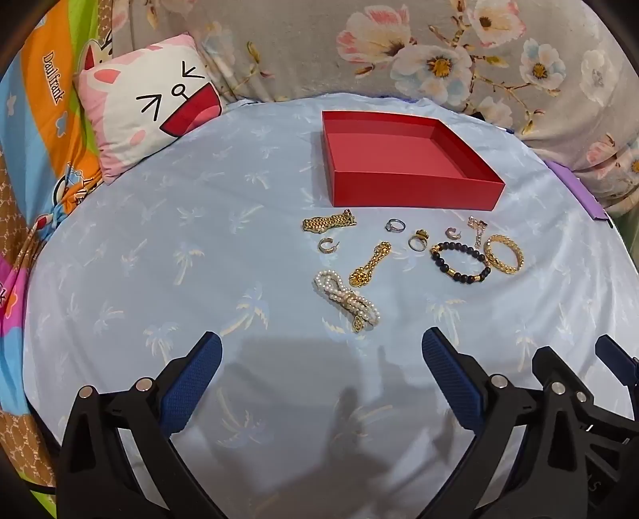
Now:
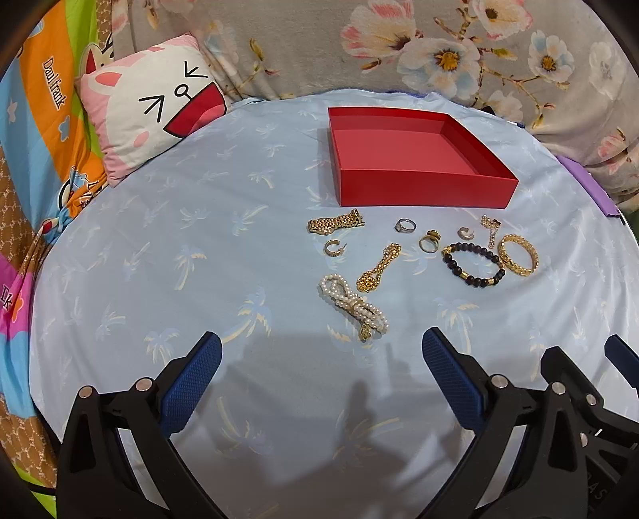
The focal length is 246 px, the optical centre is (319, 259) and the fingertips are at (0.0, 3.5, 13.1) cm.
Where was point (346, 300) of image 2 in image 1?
[340, 294]
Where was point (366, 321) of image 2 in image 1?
[358, 313]
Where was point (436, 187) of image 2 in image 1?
[424, 190]
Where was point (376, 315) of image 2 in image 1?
[368, 308]
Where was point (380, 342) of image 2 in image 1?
[372, 334]
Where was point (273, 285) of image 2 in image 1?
[270, 280]
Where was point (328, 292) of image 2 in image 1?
[322, 287]
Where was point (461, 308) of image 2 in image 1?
[449, 302]
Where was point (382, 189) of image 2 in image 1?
[373, 190]
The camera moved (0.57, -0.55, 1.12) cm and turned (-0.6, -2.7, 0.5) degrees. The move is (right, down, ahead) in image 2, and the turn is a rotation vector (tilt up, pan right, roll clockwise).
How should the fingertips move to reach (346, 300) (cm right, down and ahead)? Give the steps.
In image 1: (340, 294)
Lens distortion: small
With the camera's turn undone = (340, 294) rotated by (0.6, 2.7, -0.5) degrees = (352, 291)
Disparity in y = 291 - 300 = -9 px, too small to triangulate
Depth ≈ 18.8 cm
Right of the camera = (x - centre x) × depth / focal length = (346 - 319) × 18.8 / 246 = 2.1 cm
Down from the camera = (y - centre y) × depth / focal length = (300 - 259) × 18.8 / 246 = 3.1 cm
From the fingertips = (right, down, depth) - fingertips = (2.1, 3.1, 18.8) - (0.0, 3.5, 13.1) = (2.1, -0.4, 5.7) cm
Would closing now pinch that exact spot? no
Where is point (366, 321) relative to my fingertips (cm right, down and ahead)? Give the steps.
In image 1: (358, 313)
Lens distortion: too large to triangulate
Depth ≈ 17.6 cm
Right of the camera ≈ 3.4 cm
Down from the camera ≈ 4.6 cm
From the fingertips = (right, down, depth) - fingertips = (3.4, 4.6, 17.6) - (0.0, 3.5, 13.1) = (3.4, 1.1, 4.5) cm
Would closing now pinch that exact spot? no
